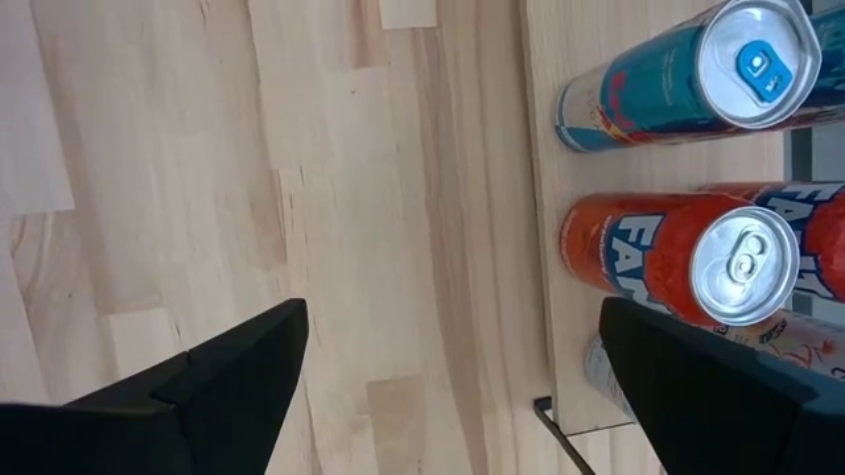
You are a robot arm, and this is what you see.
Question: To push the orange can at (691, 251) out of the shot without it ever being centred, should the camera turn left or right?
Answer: left

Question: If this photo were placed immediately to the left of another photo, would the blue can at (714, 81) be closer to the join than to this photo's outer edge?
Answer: yes

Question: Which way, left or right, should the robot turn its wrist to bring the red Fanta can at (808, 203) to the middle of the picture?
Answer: right

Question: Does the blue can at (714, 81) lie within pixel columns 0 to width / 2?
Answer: no

